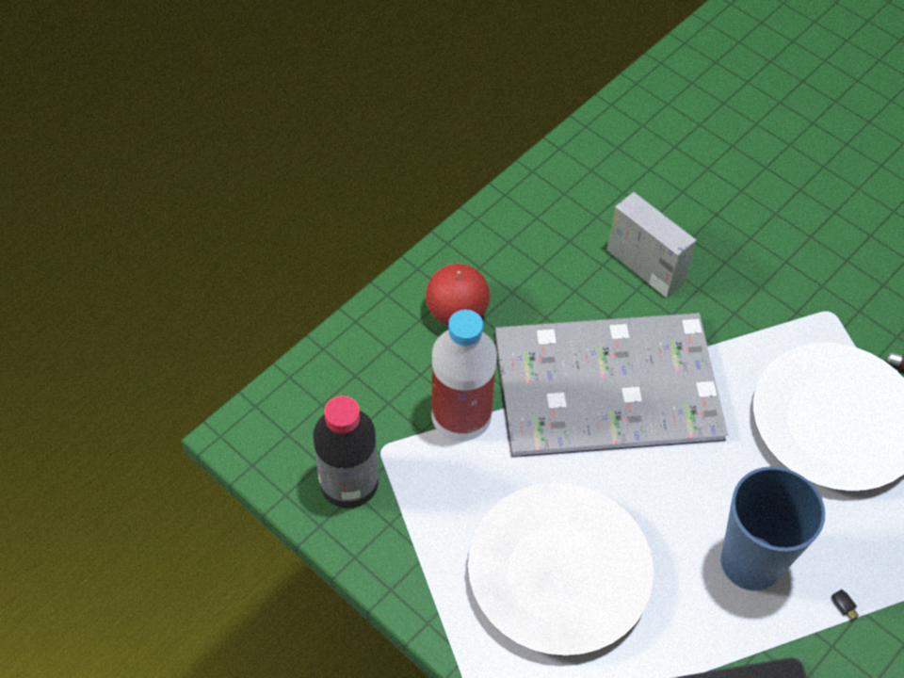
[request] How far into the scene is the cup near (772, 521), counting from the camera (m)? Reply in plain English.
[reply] 1.22 m or so.
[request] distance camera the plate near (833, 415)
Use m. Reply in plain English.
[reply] The depth is 1.32 m.
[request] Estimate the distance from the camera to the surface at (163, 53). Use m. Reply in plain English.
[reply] Close to 2.75 m.
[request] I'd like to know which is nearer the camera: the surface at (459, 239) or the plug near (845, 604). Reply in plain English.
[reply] The plug near (845, 604), I think.
